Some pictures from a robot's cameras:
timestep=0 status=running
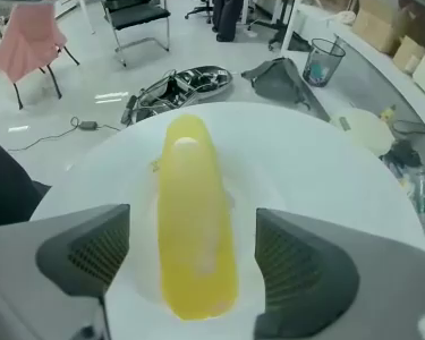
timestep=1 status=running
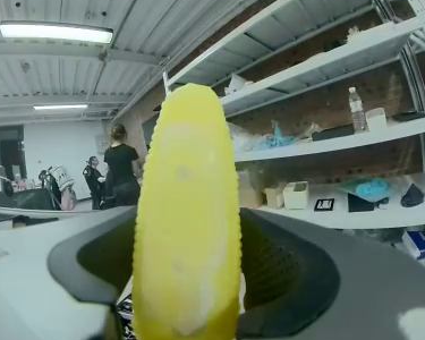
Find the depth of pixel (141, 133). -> 3.581 m
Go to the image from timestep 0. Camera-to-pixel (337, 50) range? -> 0.795 m
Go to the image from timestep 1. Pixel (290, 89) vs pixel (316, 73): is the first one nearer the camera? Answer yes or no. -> no
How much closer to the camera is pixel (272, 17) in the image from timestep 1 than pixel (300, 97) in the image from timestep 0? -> 0.327 m
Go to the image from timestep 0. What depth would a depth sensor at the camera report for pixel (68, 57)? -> 1.239 m
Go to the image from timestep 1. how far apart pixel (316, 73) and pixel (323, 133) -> 0.395 m
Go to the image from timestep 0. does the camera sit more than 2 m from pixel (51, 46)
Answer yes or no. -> no
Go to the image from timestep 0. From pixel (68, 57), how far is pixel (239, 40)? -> 1.997 m
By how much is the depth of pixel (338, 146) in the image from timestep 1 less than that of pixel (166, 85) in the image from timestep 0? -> 0.266 m
